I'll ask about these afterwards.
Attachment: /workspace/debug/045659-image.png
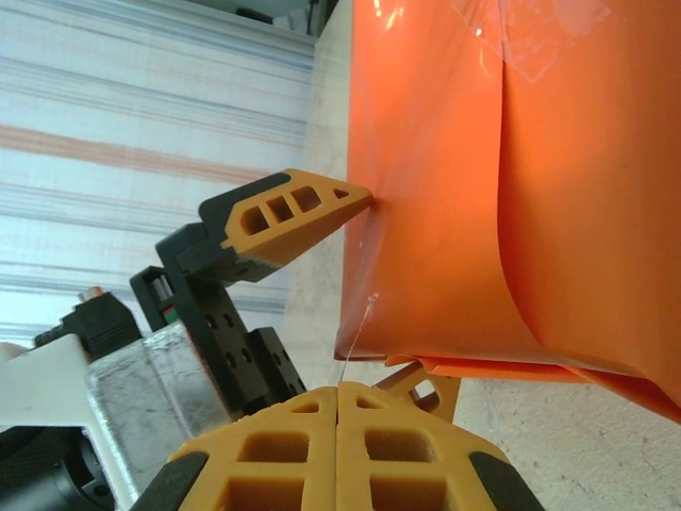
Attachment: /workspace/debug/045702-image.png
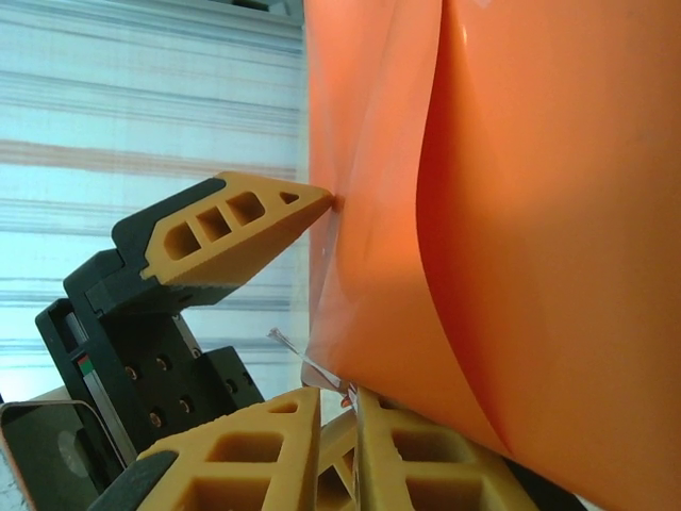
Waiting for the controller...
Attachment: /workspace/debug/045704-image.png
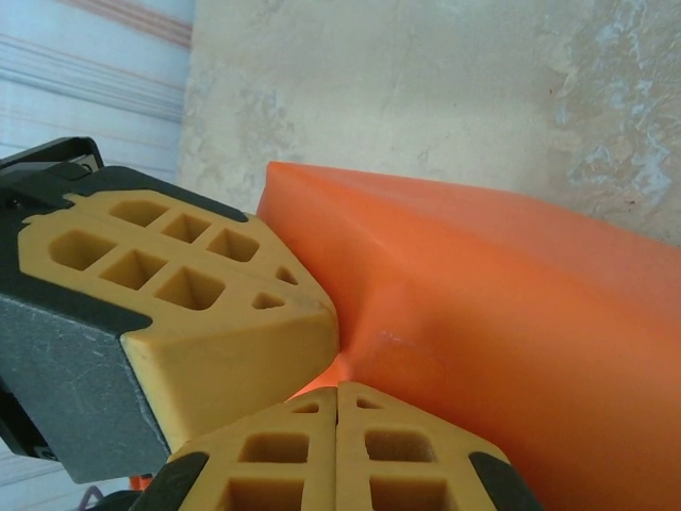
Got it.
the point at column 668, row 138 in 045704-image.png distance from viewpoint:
178 mm
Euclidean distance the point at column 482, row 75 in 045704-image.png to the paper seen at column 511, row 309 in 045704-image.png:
211 mm
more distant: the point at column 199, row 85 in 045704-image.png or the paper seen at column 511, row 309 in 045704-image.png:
the point at column 199, row 85 in 045704-image.png
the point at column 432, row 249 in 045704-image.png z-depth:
84 mm
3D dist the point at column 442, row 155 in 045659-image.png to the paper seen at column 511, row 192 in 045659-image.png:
37 mm
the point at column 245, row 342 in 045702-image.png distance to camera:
728 mm
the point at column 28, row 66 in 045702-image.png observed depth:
624 mm
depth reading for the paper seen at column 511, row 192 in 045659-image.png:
91 mm
